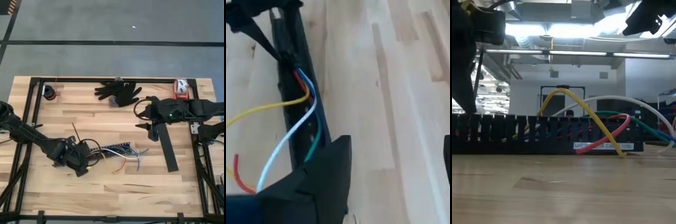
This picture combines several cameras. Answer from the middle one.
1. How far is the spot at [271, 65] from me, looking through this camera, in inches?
17.5 inches from the camera.
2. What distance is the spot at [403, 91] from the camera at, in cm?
Somewhere near 39.1 centimetres.
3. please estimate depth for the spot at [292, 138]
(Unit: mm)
I'd estimate 346 millimetres.
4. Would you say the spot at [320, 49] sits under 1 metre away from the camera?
Yes
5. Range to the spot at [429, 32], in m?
Maybe 0.454 metres.
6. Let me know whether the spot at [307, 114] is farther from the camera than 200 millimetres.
Yes
